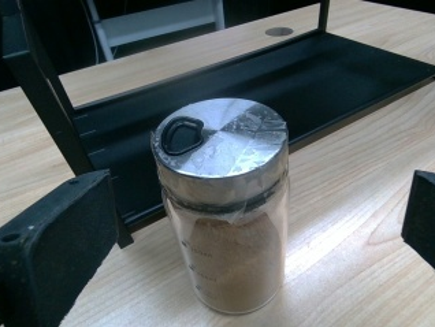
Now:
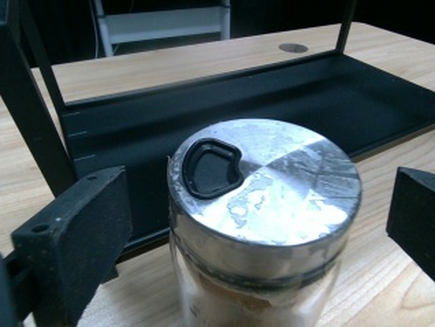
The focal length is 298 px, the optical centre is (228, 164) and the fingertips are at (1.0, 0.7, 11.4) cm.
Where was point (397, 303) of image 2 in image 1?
[364, 241]
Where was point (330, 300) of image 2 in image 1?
[308, 243]
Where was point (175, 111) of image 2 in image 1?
[172, 103]
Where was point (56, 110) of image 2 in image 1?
[68, 114]
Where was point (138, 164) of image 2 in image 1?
[143, 153]
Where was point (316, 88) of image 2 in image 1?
[300, 67]
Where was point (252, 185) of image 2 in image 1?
[209, 143]
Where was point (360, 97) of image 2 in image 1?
[340, 72]
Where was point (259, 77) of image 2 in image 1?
[246, 63]
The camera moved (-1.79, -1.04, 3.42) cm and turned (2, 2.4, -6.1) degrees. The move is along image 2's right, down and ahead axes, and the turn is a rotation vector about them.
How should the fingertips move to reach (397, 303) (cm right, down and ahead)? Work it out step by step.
In image 1: (364, 241)
Lens distortion: small
Corrected for the turn = (364, 241) rotated by (-2, -2.4, 6.1) degrees = (341, 264)
Shift in x = 341 − 397 = -56 px
Pixels from centre = 341 − 228 = 113 px
Depth = (focal length × move right − pixels from centre × move ahead) / shift = (298 × (-1.79) − 113 × 3.42) / (-56) = (-533.42 − 386.46) / (-56) = -919.88 / (-56) = 16.4 cm
Right of the camera = (x − centre x) × depth / focal length = (397 − 228) × 16.4 / 298 = 9.3 cm
Down from the camera = (y − centre y) × depth / focal length = (303 − 164) × 16.4 / 298 = 7.6 cm
Offset = (right, down, depth) − fingertips = (9.3, 7.6, 16.4) − (1.0, 0.7, 11.4) = (8.3, 6.9, 5.0) cm
Between the fingers? no
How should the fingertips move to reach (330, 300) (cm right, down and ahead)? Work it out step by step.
In image 1: (308, 243)
Lens distortion: small
Corrected for the turn = (308, 243) rotated by (-2, -2.4, 6.1) degrees = (286, 261)
Shift in x = 286 − 330 = -44 px
Pixels from centre = 286 − 228 = 58 px
Depth = (focal length × move right − pixels from centre × move ahead) / shift = (298 × (-1.79) − 58 × 3.42) / (-44) = (-533.42 − 198.36) / (-44) = -731.78 / (-44) = 16.6 cm
Right of the camera = (x − centre x) × depth / focal length = (330 − 228) × 16.6 / 298 = 5.7 cm
Down from the camera = (y − centre y) × depth / focal length = (300 − 164) × 16.6 / 298 = 7.6 cm
Offset = (right, down, depth) − fingertips = (5.7, 7.6, 16.6) − (1.0, 0.7, 11.4) = (4.7, 6.9, 5.2) cm
Between the fingers? no
